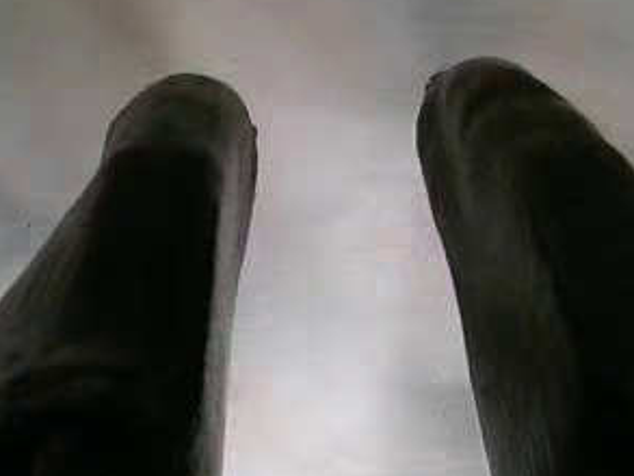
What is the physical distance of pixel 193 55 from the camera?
63.1 centimetres

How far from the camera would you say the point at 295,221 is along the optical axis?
647 mm

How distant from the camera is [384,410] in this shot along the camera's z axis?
67.0 centimetres

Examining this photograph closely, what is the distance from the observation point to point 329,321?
2.157 feet

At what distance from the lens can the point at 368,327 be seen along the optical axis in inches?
26.06

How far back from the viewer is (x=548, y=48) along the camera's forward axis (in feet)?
2.303

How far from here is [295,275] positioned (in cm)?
65.1

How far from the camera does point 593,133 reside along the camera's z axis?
87mm

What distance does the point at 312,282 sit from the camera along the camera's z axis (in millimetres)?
653
